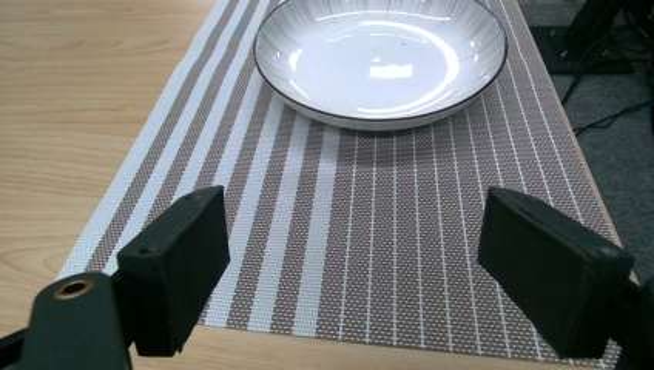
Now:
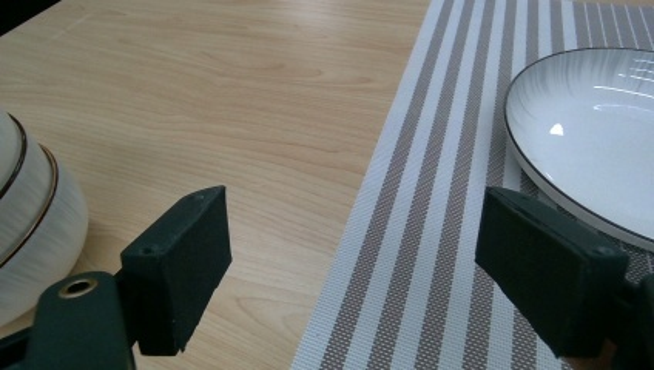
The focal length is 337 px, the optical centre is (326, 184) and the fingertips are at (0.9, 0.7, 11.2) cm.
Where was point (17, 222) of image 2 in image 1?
out of view
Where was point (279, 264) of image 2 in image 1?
[49, 215]
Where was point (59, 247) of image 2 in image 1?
out of view
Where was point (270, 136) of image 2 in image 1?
[60, 107]
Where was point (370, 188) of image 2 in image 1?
[147, 134]
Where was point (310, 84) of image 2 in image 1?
[108, 54]
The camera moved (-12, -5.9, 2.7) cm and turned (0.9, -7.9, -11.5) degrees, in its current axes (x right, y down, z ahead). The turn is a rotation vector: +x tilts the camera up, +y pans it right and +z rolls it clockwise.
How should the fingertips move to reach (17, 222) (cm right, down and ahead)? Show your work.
Same point in image 1: out of view, so can't triangulate
Depth by eye: about 15.6 cm
Right of the camera: about -14.5 cm
Down from the camera: about 1.8 cm
From the fingertips = (right, down, depth) - fingertips = (-14.5, 1.8, 15.6) - (0.9, 0.7, 11.2) = (-15.4, 1.1, 4.4) cm
Would the fingertips close on that exact spot? no
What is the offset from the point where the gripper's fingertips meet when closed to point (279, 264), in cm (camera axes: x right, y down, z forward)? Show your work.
Same point in image 1: (49, 215)
Lens distortion: small
Corrected for the turn = (49, 215) rotated by (-0.9, 7.9, 11.5) degrees = (118, 171)
Disparity in x = 118 - 279 = -161 px
Pixels from centre = 118 - 326 = -208 px
Depth = (focal length * move right - pixels from centre * move ahead) / disparity = (337 * (-12) - (-208) * 2.7) / (-161) = (-4044 - (-561.6)) / (-161) = -3482.4 / (-161) = 21.6 cm
Right of the camera = (x - centre x) * depth / focal length = (279 - 326) * 21.6 / 337 = -3.0 cm
Down from the camera = (y - centre y) * depth / focal length = (264 - 184) * 21.6 / 337 = 5.1 cm
From the fingertips = (right, down, depth) - fingertips = (-3.0, 5.1, 21.6) - (0.9, 0.7, 11.2) = (-3.9, 4.4, 10.4) cm
Would the fingertips close on that exact spot? no
